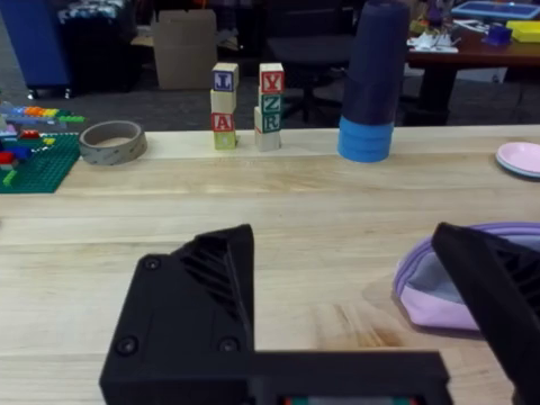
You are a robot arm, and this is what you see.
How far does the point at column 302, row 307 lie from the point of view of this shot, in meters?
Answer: 0.371m
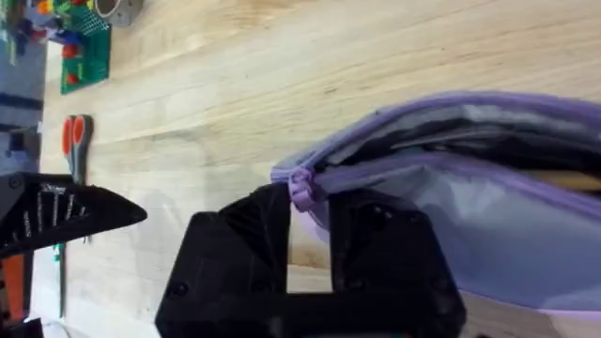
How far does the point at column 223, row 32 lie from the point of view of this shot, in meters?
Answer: 0.371m
